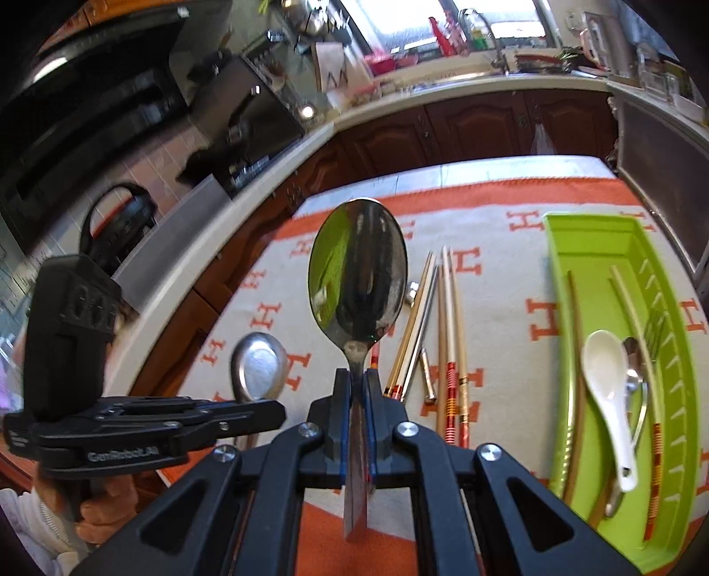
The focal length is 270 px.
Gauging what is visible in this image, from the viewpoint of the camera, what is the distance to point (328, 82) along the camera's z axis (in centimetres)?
86.5

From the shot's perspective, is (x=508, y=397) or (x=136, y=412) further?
(x=508, y=397)

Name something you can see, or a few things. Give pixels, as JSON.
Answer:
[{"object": "white ceramic spoon", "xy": [607, 381]}, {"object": "green tray", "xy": [594, 239]}]

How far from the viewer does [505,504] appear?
4.4 cm

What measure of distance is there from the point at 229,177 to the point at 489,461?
3.286 ft

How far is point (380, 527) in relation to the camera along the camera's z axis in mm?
146

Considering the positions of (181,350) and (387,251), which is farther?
(181,350)

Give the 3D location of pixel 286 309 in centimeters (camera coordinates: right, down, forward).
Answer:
(-9.4, 0.5, 36.1)

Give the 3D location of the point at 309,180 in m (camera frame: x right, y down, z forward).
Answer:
(-0.143, -0.389, 0.775)

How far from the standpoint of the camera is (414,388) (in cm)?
21.3

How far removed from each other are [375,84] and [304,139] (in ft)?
1.83

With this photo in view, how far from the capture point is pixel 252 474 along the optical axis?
2.48 inches

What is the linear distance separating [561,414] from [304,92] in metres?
1.33

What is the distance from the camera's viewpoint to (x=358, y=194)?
518 millimetres

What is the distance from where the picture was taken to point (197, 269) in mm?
460

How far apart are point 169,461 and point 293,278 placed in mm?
344

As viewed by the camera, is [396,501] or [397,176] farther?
[397,176]

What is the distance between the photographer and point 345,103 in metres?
1.02
